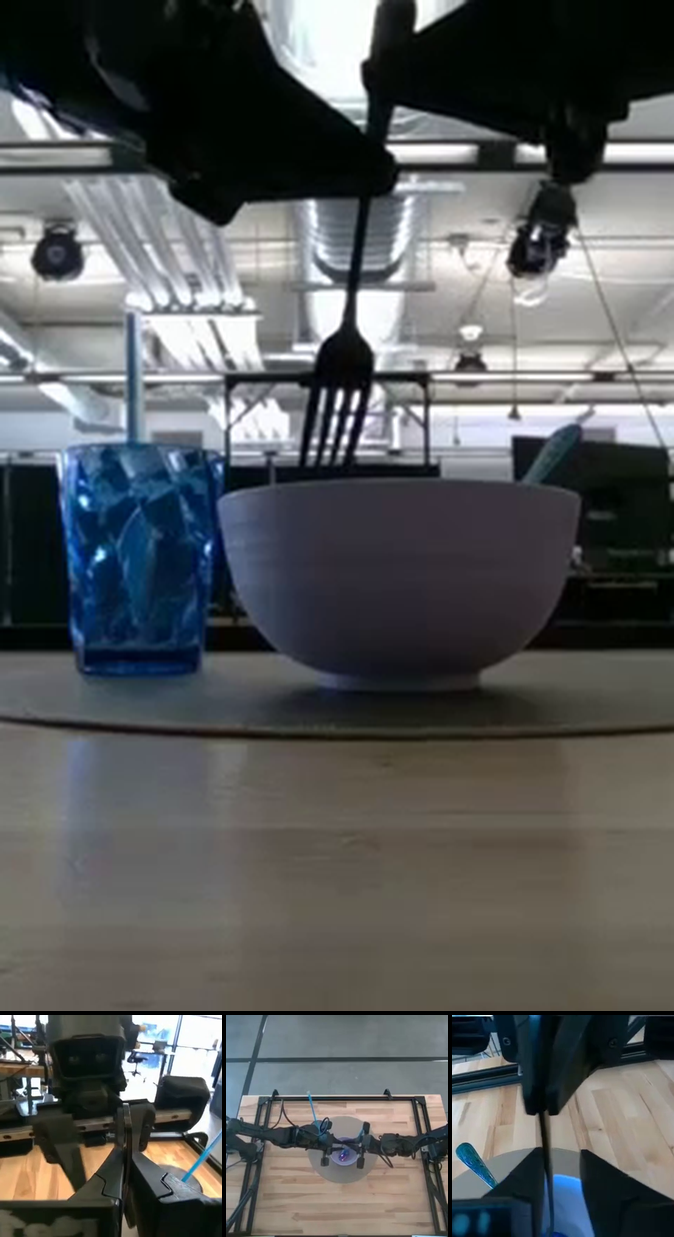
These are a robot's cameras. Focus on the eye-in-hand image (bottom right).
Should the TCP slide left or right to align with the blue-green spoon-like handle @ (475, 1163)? left
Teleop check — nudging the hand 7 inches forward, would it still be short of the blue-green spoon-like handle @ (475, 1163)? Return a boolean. false
